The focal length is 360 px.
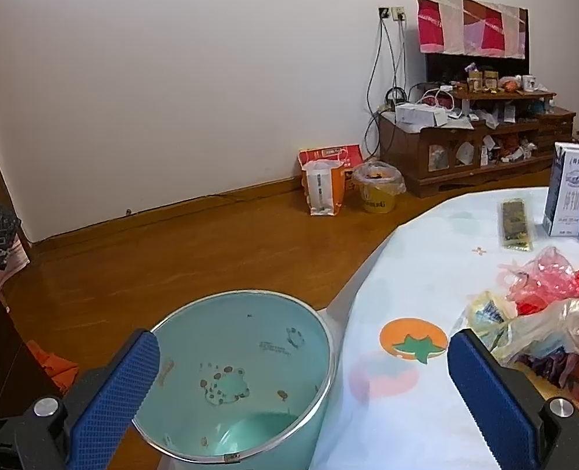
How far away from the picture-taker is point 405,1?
176.6 centimetres

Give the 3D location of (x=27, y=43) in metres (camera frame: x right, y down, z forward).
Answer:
(-1.500, -1.073, 1.403)

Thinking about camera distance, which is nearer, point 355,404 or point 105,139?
point 355,404

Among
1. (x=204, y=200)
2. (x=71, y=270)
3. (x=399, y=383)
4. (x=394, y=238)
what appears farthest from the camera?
(x=204, y=200)

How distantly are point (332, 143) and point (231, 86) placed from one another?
0.70 metres

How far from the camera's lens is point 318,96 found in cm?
197.0

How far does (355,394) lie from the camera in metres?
0.28

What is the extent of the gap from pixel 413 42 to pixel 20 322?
8.843 ft

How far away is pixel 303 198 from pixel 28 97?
5.823 ft

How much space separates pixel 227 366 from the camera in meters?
0.46

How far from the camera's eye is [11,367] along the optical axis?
0.54 m

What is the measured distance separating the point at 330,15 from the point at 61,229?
6.883ft

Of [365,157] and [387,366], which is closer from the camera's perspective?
[387,366]

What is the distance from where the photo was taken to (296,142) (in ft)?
6.81

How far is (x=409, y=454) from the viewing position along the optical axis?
210 millimetres

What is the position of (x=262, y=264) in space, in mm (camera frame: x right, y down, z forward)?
(-118, 128, 1573)

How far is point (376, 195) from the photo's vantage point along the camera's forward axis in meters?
1.73

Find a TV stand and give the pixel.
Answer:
(471, 142)

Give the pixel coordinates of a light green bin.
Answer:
(238, 391)
